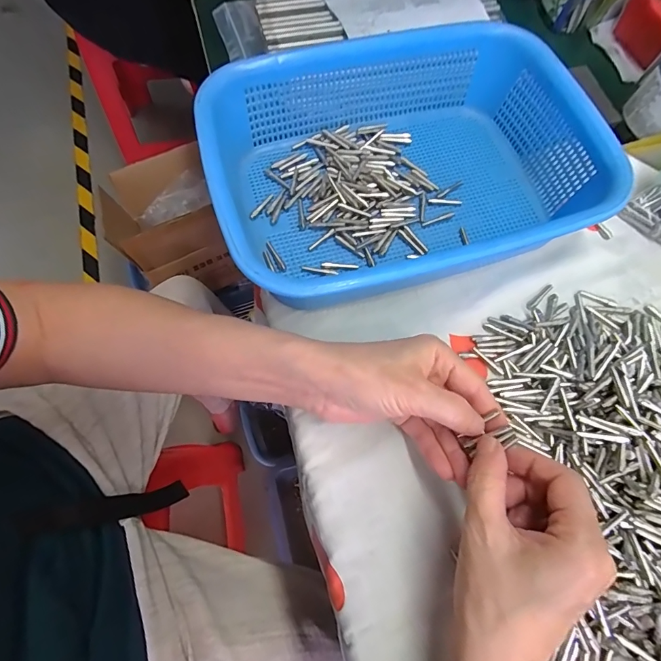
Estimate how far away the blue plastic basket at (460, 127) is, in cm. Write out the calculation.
Endpoints: (213, 206), (600, 113)
Physical size ≈ 32.0 cm
Size in pixels = √((600 − 213)² + (206 − 113)²) = 398 px
Focal length ≈ 400 px
Depth = focal length × physical size / size in pixels = 400 × 32.0 / 398 = 32.2 cm
